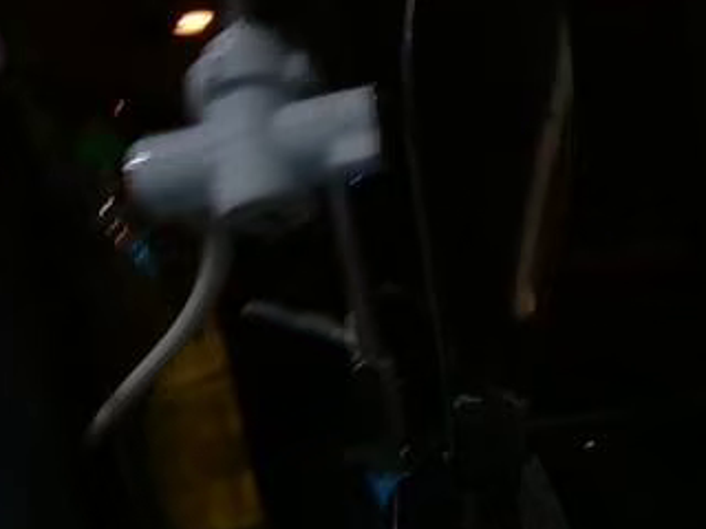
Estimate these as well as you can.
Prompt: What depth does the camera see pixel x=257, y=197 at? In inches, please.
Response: 12.3

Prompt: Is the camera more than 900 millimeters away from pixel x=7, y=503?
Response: no

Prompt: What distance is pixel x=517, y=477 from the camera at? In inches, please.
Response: 3.6

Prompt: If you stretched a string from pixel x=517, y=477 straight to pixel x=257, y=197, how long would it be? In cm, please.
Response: 23.1

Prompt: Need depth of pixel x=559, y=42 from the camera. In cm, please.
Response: 10.0

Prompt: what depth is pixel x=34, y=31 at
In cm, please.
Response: 53.4

